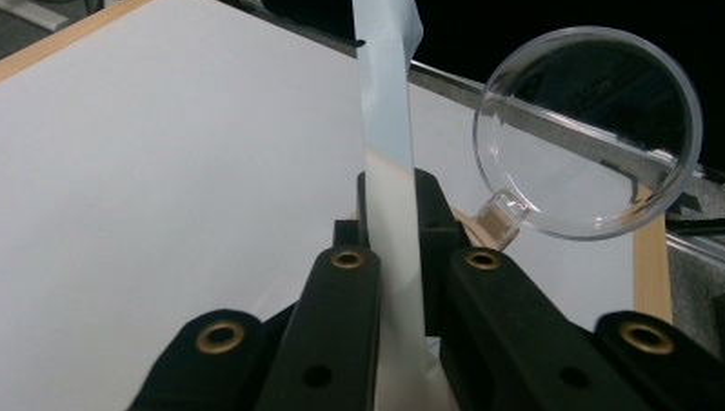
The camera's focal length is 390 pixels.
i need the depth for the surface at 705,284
roughly 1208 mm
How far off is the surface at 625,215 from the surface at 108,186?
roughly 297 mm
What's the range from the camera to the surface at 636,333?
roughly 62 mm
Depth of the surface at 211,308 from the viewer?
roughly 231 mm
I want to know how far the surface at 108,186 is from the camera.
roughly 266 mm
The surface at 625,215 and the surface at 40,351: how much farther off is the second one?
roughly 57 mm
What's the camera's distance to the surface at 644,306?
roughly 296 mm
